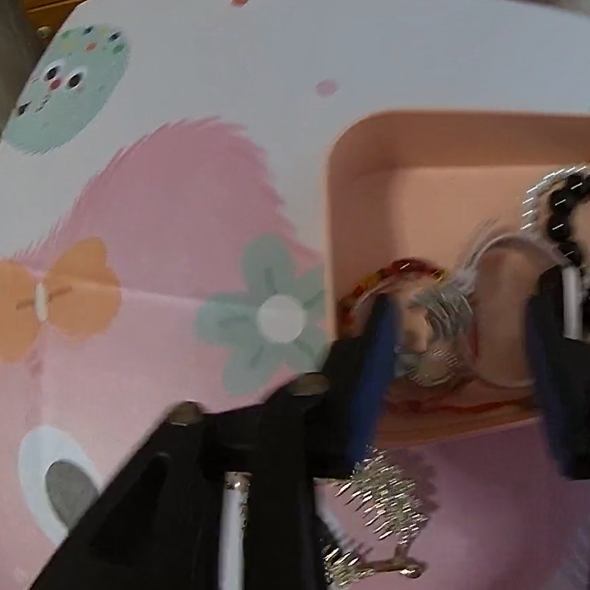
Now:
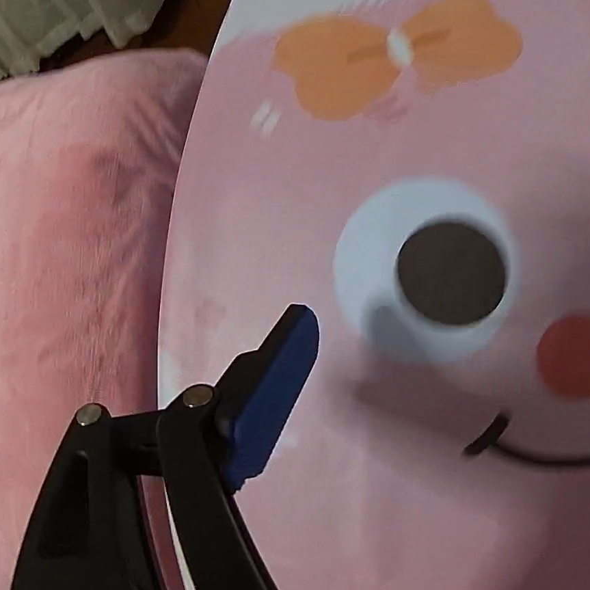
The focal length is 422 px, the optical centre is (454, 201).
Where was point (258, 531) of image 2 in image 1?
out of view
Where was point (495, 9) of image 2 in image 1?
[109, 257]
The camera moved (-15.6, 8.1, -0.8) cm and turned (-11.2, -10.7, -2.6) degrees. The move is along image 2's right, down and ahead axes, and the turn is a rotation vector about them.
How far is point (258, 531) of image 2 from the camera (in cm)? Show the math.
Match in image 1: out of view, so can't triangulate
Depth by eye ≈ 11.6 cm
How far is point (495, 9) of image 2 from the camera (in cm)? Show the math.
Match in image 1: (109, 257)
Lens distortion: too large to triangulate
Depth by eye ≈ 18.9 cm
